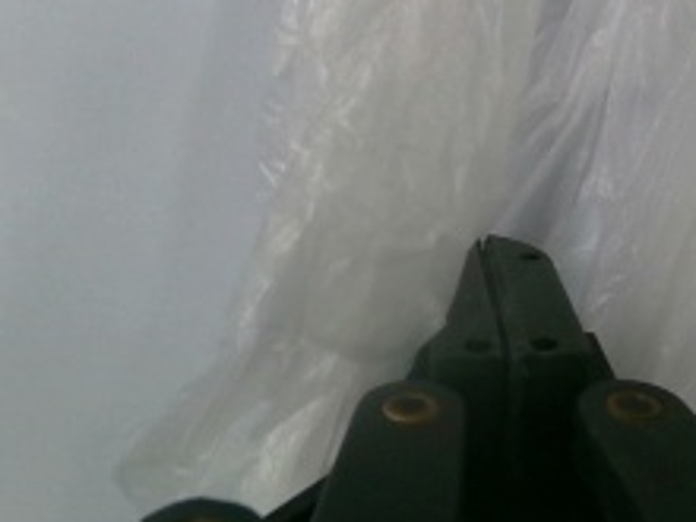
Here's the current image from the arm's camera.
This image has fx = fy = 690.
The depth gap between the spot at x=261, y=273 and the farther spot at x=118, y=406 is 2.2 centimeters.
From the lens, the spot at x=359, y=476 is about 6.3 centimeters away.
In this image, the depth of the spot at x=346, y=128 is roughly 10.8 centimeters.
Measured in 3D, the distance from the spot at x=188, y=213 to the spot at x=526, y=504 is 8.1 centimeters.
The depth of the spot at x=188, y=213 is 13.0 centimeters.
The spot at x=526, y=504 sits 7.8 centimeters from the camera.
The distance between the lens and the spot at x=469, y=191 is 10.8 centimeters.
